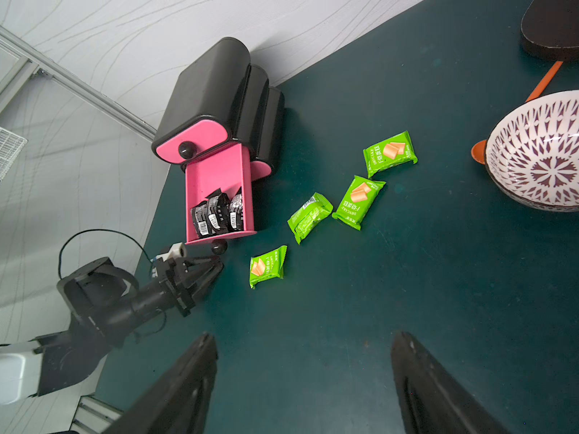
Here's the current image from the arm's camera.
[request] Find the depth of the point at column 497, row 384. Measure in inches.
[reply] around 9in
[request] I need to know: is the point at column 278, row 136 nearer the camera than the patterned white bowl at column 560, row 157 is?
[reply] no
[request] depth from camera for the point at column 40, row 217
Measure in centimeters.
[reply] around 66cm
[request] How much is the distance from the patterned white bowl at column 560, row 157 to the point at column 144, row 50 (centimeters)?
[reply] around 87cm
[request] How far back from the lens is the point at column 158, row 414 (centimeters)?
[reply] around 7cm
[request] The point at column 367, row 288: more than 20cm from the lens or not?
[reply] yes
